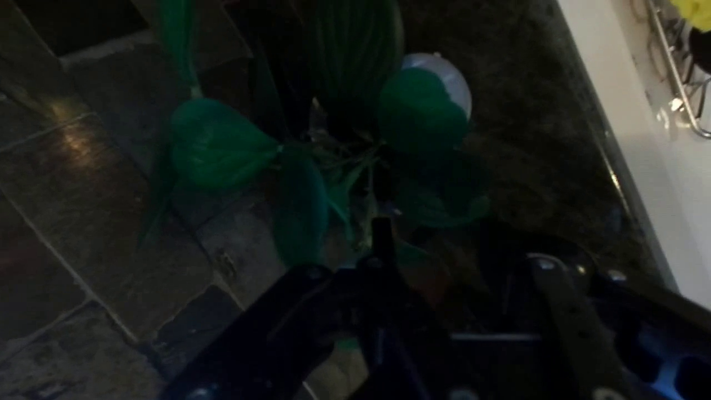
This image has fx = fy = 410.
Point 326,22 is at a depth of 17 cm.
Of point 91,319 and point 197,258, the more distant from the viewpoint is point 197,258.
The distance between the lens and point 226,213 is 23 cm.
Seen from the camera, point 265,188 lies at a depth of 24 cm.
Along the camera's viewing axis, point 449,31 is 22 cm out.
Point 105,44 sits 20 cm from the camera.
